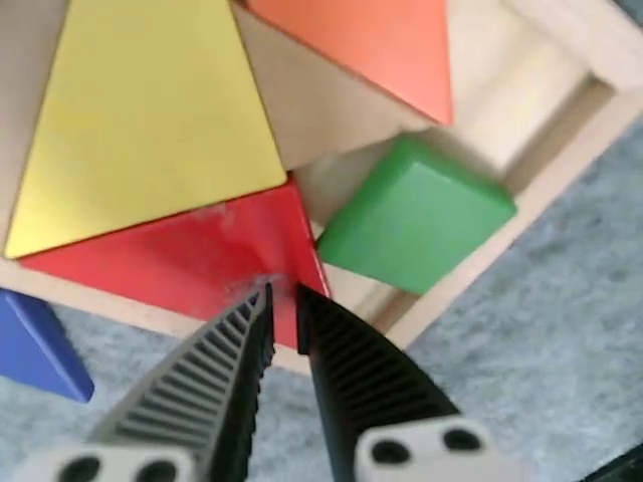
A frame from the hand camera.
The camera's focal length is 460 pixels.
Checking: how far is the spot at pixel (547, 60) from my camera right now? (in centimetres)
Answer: The camera is 8.7 centimetres from the spot at pixel (547, 60).
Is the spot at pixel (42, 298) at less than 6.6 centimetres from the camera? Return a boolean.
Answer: false
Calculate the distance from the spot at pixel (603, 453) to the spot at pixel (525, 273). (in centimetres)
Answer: About 16.3 centimetres, straight-line.
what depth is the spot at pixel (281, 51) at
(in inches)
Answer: 3.2 inches or so.
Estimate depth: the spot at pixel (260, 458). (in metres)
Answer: About 0.205 metres.
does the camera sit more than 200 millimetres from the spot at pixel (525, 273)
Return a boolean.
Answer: false
